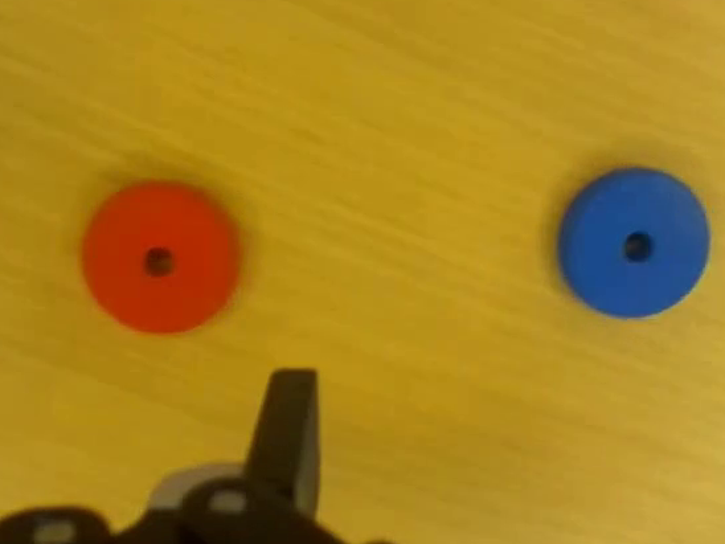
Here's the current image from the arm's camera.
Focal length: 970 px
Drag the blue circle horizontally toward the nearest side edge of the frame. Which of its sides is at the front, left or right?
Right.
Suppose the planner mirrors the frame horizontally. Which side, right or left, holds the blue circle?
Left.
